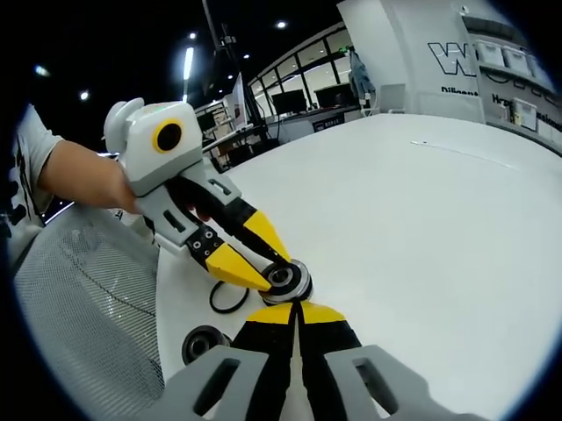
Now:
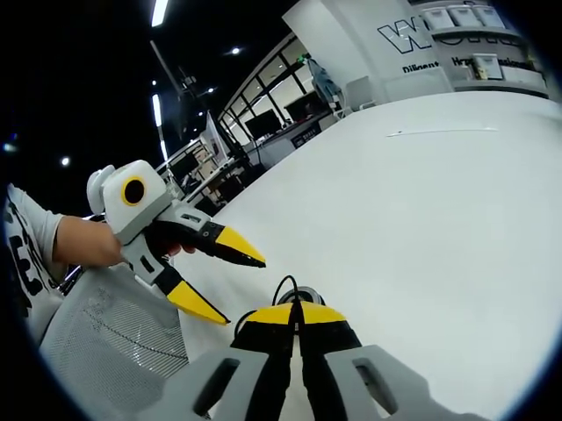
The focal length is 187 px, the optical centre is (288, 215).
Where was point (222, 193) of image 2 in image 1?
[230, 158]
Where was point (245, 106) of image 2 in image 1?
[276, 80]
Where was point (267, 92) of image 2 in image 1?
[301, 72]
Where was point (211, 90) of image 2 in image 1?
[246, 57]
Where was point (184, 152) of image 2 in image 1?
[204, 110]
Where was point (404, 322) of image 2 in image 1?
[395, 328]
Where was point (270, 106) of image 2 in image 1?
[301, 86]
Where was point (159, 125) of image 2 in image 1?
[186, 79]
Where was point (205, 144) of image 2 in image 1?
[226, 107]
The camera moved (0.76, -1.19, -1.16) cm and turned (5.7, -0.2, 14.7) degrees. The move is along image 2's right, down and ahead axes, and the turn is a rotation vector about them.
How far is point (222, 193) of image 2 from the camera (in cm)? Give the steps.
In image 1: (230, 158)
Lens distortion: small
Corrected for the turn = (230, 158) rotated by (-5.7, 0.2, -14.7) degrees = (222, 194)
Parallax in y = 194 - 193 = 1 px, too small to triangulate
Estimated depth ≈ 334.3 cm
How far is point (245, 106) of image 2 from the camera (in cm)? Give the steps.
In image 1: (276, 80)
Lens distortion: too large to triangulate
Estimated depth ≈ 410.3 cm
